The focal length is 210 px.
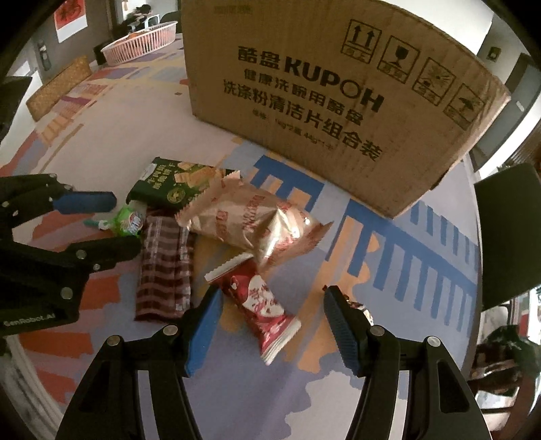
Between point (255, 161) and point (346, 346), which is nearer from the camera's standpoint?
point (346, 346)

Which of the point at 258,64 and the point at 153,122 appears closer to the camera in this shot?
the point at 258,64

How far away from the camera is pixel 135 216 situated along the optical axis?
0.414ft

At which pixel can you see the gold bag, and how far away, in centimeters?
(250, 220), 10.9 centimeters

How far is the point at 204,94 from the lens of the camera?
0.16 metres

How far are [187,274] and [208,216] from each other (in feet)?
0.14

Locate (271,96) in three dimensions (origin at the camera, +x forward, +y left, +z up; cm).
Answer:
(12.9, 0.1, 10.0)

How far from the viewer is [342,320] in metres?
0.08

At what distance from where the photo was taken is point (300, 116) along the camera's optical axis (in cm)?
13.3

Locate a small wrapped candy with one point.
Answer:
(360, 310)

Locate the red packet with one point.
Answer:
[260, 301]

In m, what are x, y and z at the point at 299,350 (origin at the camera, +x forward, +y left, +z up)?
(0.120, -0.017, -0.076)

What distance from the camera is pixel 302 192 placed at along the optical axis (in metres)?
0.17

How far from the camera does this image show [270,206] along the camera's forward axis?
0.11 m

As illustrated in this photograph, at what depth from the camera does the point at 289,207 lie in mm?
113

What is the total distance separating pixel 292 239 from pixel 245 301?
0.04 meters

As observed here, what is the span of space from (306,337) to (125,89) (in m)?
0.46

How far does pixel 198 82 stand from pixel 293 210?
152 mm

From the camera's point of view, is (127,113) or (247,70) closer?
(247,70)

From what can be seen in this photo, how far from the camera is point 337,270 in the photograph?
0.14m
